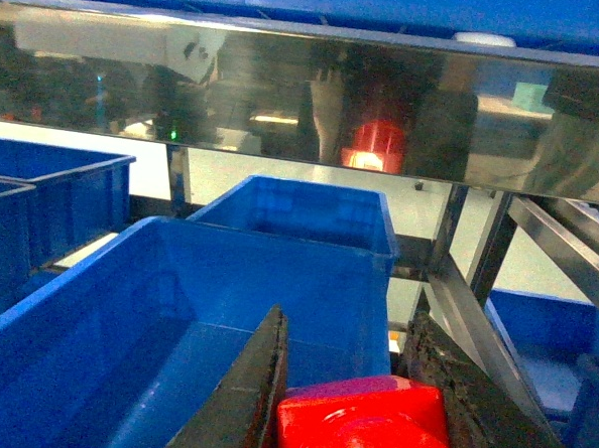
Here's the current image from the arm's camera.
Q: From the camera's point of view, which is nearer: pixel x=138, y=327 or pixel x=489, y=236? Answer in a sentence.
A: It's pixel x=138, y=327.
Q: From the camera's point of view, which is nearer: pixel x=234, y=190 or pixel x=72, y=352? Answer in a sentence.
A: It's pixel x=72, y=352.
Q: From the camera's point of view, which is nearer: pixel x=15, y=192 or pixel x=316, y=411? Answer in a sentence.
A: It's pixel x=316, y=411.
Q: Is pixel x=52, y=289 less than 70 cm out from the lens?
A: Yes.
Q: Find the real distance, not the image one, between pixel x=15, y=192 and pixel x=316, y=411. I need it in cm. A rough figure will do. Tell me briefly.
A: Straight line: 74 cm.
